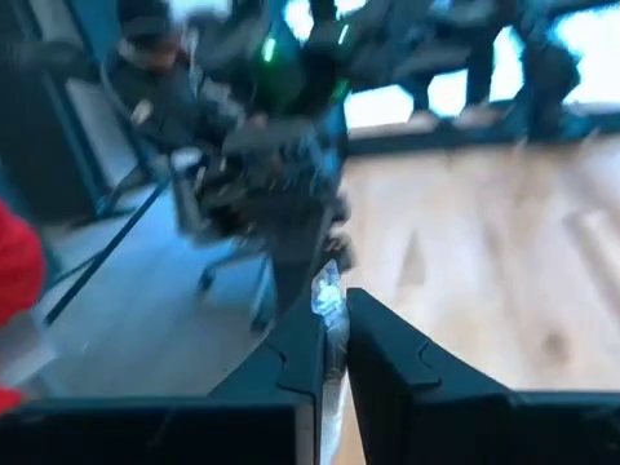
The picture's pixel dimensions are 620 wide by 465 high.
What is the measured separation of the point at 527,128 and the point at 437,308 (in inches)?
17.56

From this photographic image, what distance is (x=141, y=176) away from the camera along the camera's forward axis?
2995 millimetres

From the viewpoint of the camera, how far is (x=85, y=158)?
2.505 meters

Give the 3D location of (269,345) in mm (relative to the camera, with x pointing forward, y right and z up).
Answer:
(73, -7, -20)

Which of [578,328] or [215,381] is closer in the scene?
[578,328]

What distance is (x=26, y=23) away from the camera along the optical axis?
2148mm

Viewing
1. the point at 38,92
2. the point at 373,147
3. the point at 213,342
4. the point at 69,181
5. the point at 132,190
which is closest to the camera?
the point at 373,147

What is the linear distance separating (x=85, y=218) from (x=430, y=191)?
100.12 inches

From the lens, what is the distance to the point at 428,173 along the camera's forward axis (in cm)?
71.2

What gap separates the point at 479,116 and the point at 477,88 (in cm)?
33.2

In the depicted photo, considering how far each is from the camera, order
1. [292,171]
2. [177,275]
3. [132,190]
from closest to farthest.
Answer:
[292,171] < [177,275] < [132,190]

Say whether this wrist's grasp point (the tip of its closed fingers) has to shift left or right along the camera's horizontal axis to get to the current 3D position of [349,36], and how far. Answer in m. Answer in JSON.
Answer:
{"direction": "right", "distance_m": 0.024}

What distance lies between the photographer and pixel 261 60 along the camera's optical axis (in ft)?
0.955

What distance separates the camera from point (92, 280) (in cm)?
206.3

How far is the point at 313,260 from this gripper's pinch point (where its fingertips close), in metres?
0.164

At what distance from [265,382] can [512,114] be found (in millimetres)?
838

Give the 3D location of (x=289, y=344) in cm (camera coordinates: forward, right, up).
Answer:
(7.3, -0.4, -2.0)

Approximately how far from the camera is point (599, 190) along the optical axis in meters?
0.589

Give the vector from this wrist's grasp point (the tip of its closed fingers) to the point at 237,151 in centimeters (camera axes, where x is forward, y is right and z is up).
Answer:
(15.3, -5.3, 6.9)

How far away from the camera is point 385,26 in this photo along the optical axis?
0.359 metres

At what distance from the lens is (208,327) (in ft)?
5.446

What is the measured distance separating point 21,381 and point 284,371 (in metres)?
0.745

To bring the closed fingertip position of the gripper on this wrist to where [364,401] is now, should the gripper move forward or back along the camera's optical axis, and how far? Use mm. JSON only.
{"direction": "back", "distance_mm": 30}

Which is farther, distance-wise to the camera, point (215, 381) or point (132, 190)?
point (132, 190)

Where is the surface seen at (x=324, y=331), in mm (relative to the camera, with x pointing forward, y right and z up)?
(83, 3, -20)

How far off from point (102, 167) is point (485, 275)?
2.710 meters

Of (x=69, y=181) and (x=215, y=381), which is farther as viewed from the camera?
(x=69, y=181)
